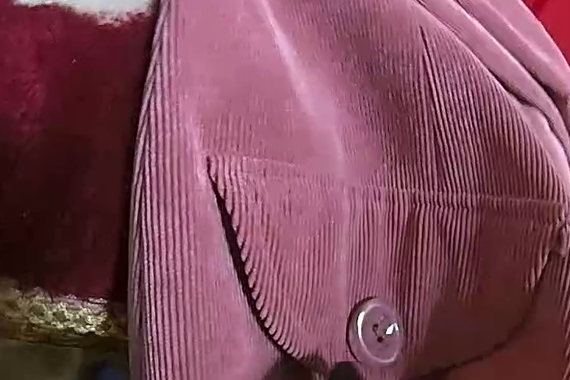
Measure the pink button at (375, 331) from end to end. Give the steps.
Physical size ≈ 1.9 cm
Edge pixels: (373, 364), (378, 300)
Apparent size = √((378 − 373)² + (364 − 300)²) = 64 px
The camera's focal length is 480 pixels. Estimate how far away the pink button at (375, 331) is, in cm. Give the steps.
Distance = focal length × physical size ÷ apparent size = 480 × 1.9 ÷ 64 = 14.2 cm
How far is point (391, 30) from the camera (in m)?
0.137
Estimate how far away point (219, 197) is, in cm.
11.7
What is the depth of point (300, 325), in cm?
12.2
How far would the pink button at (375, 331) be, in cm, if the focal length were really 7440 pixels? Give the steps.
Distance = focal length × physical size ÷ apparent size = 7440 × 1.9 ÷ 64 = 220.9 cm
